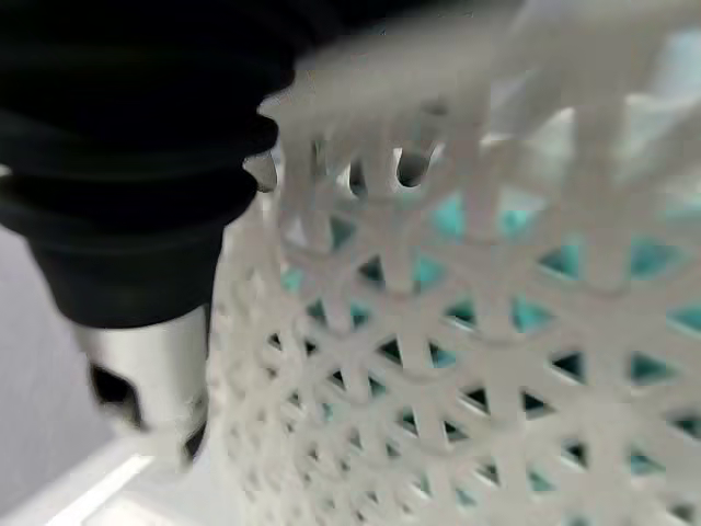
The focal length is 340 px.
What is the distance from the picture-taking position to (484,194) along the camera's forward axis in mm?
74

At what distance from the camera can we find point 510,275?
0.241 feet

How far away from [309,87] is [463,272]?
2.43 inches

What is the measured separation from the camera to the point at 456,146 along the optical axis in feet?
0.252

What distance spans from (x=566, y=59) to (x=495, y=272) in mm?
41

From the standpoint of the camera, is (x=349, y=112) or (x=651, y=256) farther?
(x=349, y=112)

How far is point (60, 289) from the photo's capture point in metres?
0.064

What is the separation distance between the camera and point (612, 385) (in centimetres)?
6.4

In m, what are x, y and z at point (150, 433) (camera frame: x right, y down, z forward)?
(-0.046, 0.039, 0.088)

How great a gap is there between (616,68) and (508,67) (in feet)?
0.064

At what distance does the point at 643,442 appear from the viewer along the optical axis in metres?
0.063

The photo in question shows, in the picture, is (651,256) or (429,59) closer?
(651,256)

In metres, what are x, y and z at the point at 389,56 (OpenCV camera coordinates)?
(0.013, -0.052, 0.080)

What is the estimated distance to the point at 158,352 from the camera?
0.074m

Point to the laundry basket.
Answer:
(460, 362)

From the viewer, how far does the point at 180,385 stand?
82 mm

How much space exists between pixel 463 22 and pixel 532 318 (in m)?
0.062
